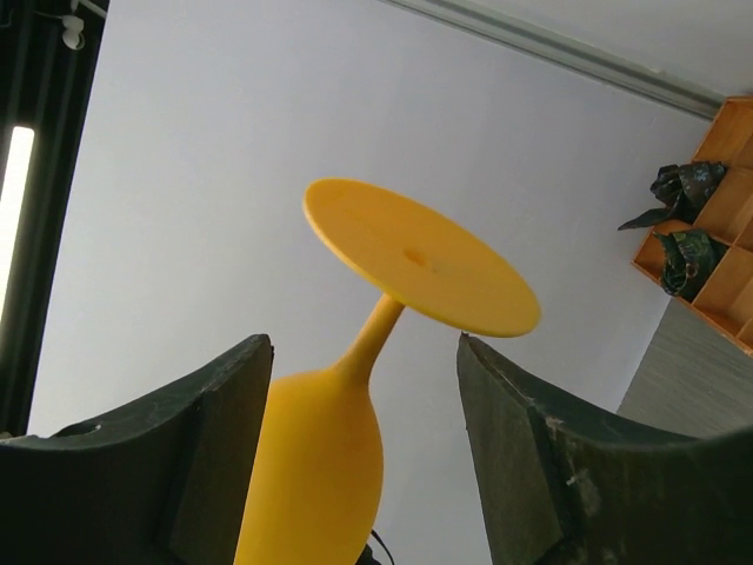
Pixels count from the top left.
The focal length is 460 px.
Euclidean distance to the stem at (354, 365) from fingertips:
0.9 cm
